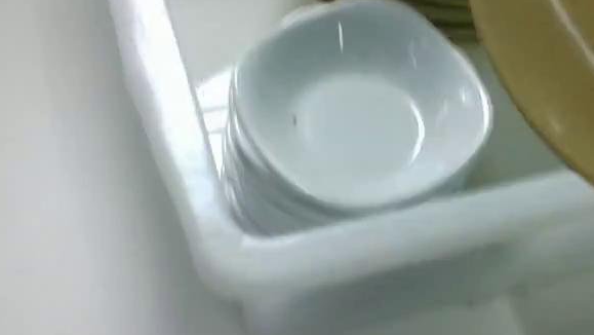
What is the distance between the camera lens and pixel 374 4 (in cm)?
51.3

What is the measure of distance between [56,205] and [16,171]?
38 mm

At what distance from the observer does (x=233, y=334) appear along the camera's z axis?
549mm

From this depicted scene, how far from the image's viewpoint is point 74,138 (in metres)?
0.631

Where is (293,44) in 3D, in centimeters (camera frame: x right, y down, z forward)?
(-0.1, -6.5, 49.9)

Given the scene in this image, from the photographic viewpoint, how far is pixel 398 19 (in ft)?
1.676

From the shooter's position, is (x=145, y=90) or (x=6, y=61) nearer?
(x=145, y=90)

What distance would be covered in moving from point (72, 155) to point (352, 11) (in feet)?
0.730

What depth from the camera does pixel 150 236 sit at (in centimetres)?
58.7

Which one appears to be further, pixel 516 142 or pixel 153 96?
pixel 516 142

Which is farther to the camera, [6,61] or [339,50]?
[6,61]

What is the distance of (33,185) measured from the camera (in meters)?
0.608

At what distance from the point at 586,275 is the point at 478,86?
0.578 feet

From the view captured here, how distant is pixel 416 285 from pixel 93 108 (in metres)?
0.256

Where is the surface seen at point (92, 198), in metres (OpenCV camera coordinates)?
(-0.129, 0.020, 0.603)

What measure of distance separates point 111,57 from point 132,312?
0.676ft

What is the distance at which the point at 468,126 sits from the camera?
46.6 centimetres

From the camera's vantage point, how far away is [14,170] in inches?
24.20

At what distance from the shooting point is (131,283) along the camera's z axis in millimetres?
568

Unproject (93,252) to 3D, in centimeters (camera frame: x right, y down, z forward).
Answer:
(-12.3, 5.2, 58.0)

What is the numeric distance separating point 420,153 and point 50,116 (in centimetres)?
28.6
